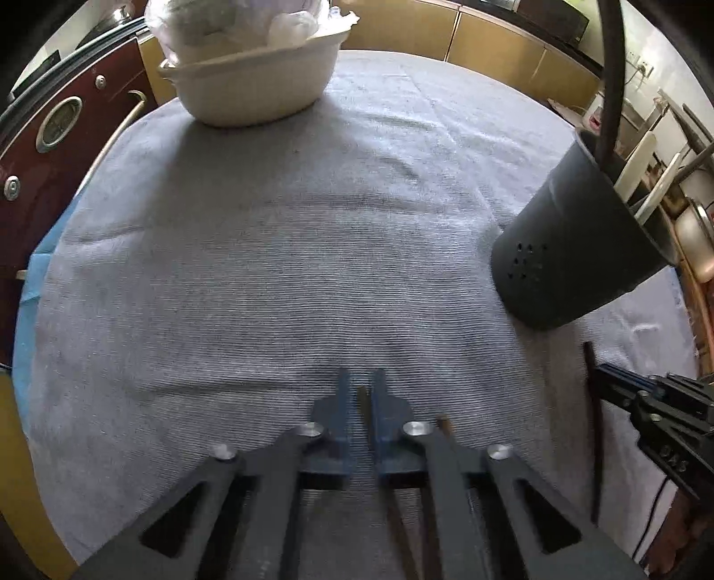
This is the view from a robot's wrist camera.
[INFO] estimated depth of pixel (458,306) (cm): 15
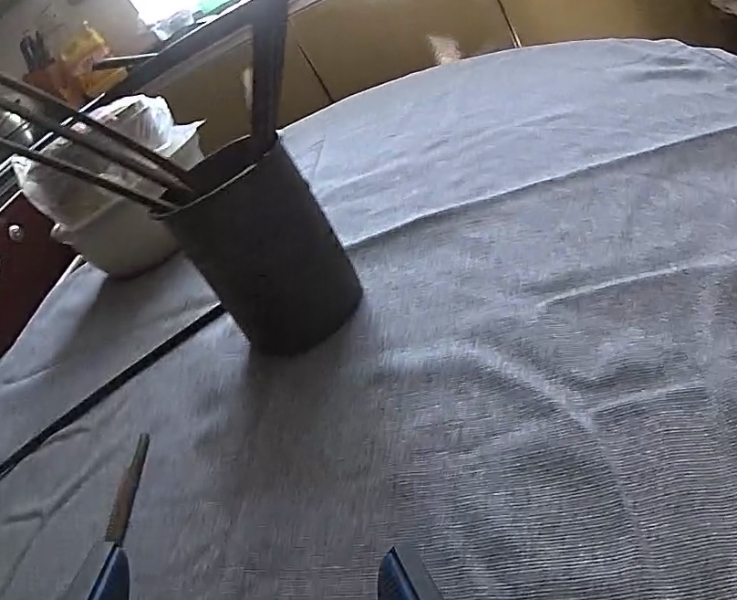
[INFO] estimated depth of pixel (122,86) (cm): 111
